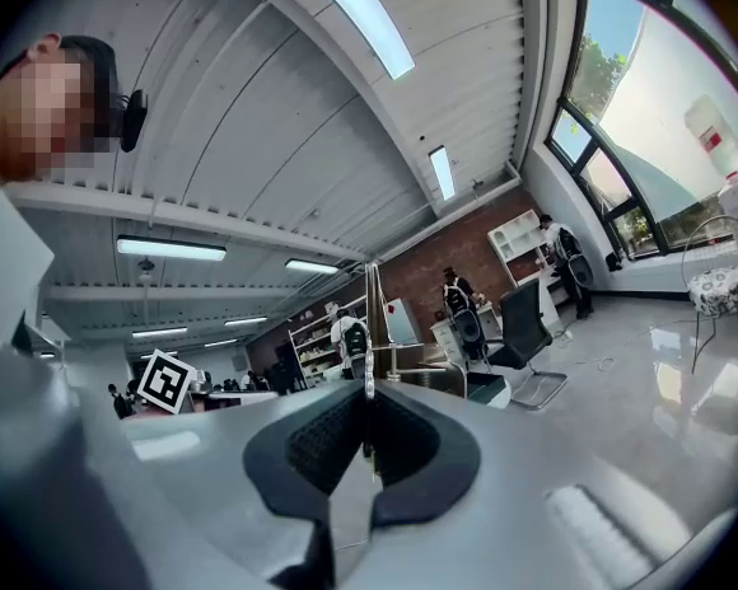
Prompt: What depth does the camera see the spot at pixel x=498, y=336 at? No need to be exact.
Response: 118 in

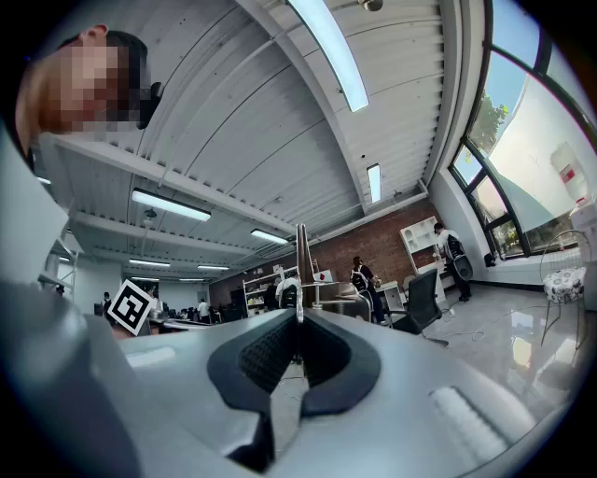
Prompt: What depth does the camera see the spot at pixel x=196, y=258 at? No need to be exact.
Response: 158 in

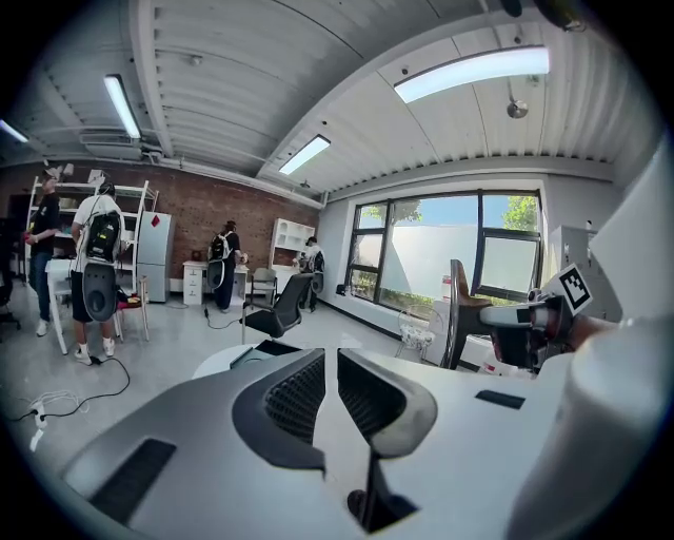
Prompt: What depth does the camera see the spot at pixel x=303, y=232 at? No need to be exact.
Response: 147 in

